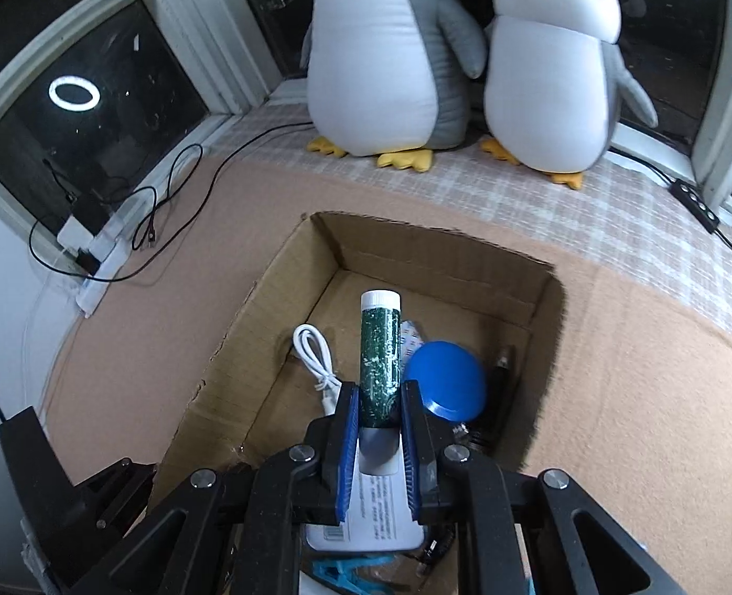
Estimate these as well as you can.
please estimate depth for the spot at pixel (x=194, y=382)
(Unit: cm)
24.9 cm

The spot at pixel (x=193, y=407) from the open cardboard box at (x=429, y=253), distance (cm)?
17.2 cm

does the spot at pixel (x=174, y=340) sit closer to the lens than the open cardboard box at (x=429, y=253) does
no

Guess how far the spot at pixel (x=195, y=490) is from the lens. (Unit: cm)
6.0 cm

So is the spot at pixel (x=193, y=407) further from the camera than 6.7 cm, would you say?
yes

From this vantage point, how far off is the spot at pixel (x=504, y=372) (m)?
0.173 m

